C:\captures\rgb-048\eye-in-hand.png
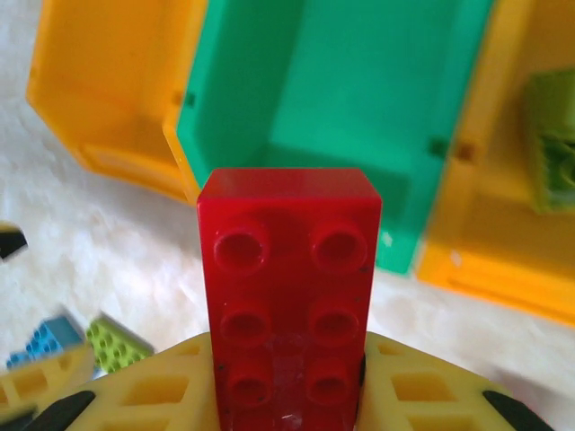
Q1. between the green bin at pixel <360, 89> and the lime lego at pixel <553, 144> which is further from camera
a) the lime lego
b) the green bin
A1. b

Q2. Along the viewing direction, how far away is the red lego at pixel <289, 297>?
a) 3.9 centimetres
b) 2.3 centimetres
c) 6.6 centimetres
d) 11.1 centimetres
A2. c

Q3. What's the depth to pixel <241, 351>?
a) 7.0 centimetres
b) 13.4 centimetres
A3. a

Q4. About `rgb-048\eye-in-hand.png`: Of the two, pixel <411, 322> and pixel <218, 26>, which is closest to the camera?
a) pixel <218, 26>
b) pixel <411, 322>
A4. a

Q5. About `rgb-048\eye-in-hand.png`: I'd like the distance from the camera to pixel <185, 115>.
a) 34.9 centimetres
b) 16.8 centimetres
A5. b

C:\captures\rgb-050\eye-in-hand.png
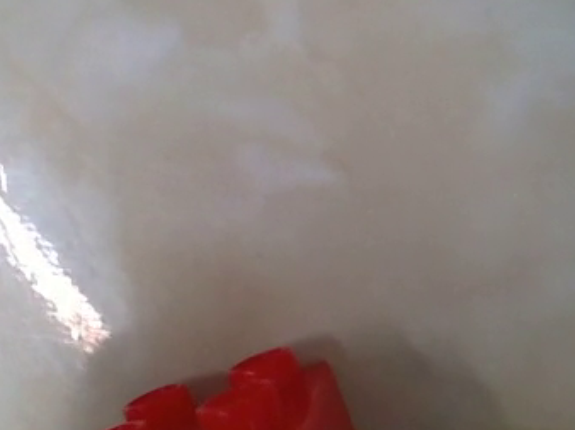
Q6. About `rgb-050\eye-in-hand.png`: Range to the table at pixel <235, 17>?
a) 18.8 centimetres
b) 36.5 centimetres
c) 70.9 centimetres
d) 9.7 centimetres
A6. d

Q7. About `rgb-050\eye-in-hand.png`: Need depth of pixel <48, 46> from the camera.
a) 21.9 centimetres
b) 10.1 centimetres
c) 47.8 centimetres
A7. b

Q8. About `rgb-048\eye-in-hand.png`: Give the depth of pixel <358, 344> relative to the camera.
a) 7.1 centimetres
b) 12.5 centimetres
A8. a

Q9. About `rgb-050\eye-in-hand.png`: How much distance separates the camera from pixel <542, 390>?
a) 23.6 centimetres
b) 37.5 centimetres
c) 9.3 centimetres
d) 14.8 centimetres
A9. c

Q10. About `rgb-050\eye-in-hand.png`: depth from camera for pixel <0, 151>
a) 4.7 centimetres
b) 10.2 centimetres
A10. b

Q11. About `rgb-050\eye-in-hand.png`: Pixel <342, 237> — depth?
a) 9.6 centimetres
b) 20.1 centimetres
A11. a

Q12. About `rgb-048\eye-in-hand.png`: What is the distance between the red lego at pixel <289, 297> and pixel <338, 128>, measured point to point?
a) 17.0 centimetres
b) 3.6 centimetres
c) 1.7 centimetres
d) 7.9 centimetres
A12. a

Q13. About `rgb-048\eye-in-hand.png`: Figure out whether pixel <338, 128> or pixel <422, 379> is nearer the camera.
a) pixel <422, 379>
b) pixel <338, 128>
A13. a

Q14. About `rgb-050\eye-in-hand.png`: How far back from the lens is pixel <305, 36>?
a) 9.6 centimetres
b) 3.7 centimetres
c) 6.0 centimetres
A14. a

